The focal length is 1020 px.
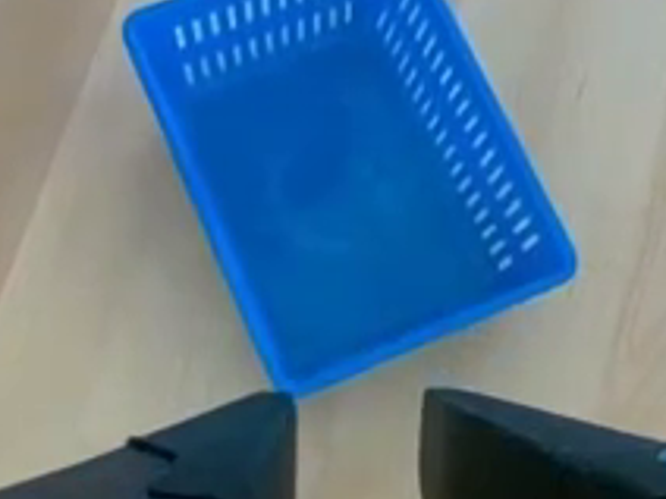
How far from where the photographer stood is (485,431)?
92 millimetres

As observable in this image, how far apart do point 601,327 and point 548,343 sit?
0.078ft

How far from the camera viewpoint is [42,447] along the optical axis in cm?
38.7

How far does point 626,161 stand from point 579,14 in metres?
0.072

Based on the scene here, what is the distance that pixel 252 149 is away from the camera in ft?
1.419

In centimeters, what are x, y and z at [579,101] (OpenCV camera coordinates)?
(10.6, -6.4, 45.4)

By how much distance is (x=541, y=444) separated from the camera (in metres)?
0.080

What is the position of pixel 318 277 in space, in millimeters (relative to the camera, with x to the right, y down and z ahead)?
(-7, 12, 419)

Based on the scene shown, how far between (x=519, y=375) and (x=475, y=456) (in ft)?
1.100

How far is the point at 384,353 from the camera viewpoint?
0.367 meters

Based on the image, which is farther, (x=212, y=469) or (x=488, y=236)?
(x=488, y=236)

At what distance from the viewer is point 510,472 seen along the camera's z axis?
3.36 inches

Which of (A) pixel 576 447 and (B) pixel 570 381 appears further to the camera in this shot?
(B) pixel 570 381

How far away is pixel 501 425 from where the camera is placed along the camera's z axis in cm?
8.8

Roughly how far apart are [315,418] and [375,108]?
0.449ft

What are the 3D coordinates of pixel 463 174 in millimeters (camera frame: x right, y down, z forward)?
(53, -31, 428)

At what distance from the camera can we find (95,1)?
17.64 inches

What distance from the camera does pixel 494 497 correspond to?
8.0 centimetres

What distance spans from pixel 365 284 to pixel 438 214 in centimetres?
4.3

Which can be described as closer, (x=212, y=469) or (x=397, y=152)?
(x=212, y=469)
